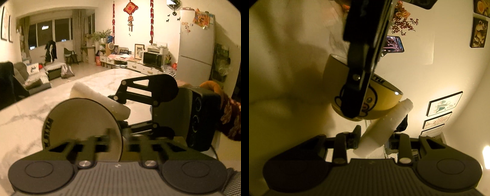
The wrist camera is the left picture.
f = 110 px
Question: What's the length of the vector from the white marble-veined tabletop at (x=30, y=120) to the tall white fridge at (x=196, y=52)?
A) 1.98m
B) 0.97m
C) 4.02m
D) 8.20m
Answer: A)

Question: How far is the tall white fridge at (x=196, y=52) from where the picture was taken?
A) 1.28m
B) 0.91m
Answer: A)

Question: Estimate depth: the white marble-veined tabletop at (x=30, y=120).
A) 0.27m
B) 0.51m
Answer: A)

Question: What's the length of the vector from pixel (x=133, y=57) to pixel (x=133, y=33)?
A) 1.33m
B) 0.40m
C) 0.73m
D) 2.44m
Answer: C)

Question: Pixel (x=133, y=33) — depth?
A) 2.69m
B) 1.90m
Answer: A)

